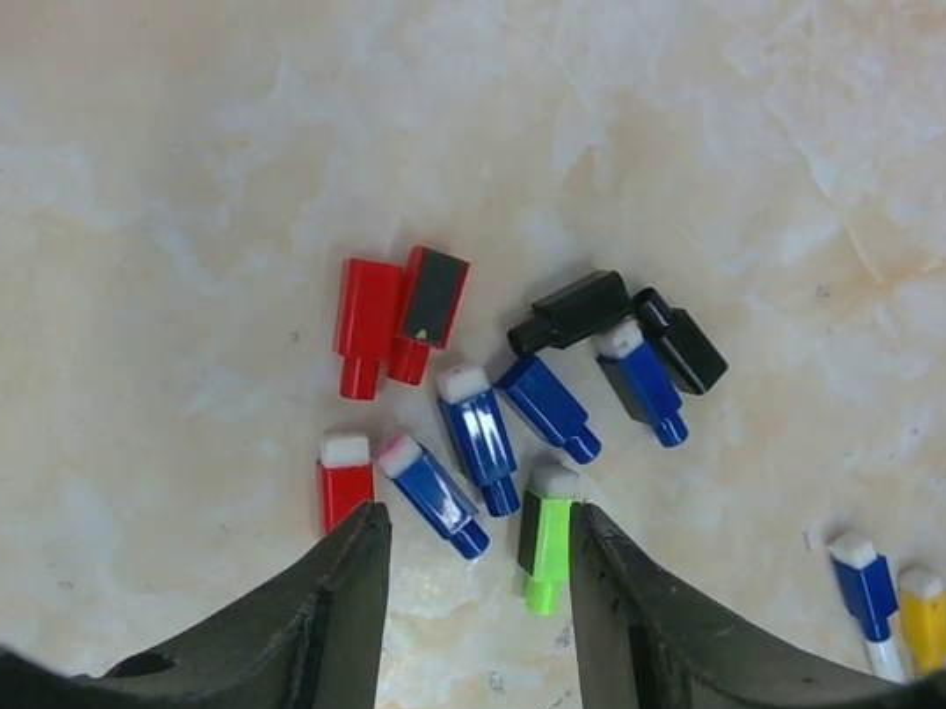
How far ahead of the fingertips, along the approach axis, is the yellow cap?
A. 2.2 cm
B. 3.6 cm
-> B.
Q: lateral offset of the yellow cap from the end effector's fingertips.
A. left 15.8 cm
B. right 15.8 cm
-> B.
